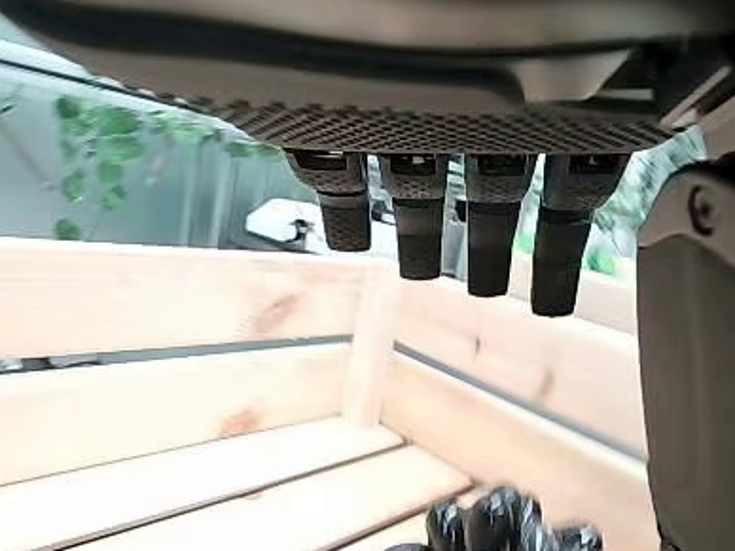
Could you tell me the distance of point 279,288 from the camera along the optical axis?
0.405 m

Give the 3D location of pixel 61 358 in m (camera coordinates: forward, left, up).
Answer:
(0.326, 0.160, -0.045)

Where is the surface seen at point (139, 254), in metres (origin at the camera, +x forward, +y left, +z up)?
(0.344, 0.126, 0.011)

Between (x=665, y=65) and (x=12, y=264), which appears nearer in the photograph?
(x=665, y=65)

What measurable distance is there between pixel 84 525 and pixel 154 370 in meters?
0.090

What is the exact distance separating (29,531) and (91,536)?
2.8 centimetres

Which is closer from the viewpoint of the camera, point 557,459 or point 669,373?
point 669,373

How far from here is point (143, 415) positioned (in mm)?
353

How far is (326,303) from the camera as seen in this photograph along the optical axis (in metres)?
0.431

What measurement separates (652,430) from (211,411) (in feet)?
1.103

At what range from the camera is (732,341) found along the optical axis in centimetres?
6.1

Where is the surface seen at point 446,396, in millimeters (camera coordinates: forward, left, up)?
(430, -61, -93)

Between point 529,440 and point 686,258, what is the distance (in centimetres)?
33.6

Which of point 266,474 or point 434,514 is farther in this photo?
point 266,474

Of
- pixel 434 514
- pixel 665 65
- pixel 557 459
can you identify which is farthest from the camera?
pixel 557 459

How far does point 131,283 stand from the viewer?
1.127 feet

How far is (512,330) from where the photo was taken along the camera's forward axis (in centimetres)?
39.2

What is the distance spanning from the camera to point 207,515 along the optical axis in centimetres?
31.9

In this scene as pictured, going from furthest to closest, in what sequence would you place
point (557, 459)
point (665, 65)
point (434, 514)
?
point (557, 459) > point (434, 514) > point (665, 65)

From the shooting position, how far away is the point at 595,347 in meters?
0.345

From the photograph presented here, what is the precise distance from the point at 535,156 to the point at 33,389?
0.970ft

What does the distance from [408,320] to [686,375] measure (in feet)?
1.267

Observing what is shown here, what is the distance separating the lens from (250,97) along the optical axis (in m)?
0.067
